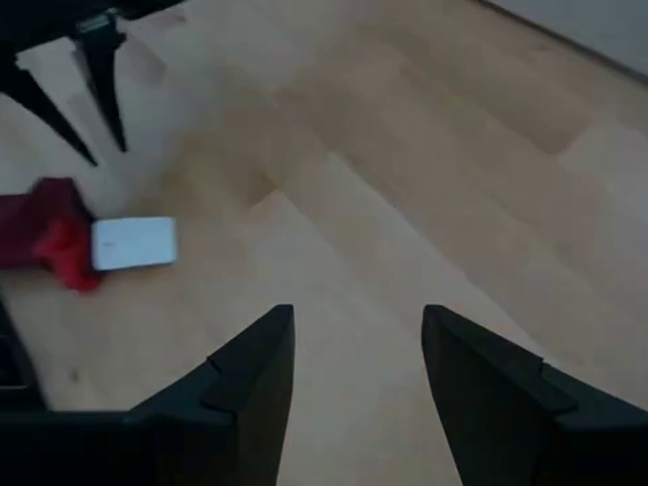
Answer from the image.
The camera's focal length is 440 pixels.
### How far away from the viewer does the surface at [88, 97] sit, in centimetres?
about 39.7 centimetres

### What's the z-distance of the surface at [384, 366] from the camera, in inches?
about 9.8 inches

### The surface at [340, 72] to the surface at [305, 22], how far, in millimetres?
about 66 millimetres

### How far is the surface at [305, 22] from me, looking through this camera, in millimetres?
about 363 millimetres

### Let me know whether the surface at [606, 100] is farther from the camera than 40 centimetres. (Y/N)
N

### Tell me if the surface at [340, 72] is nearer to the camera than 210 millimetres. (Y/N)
N

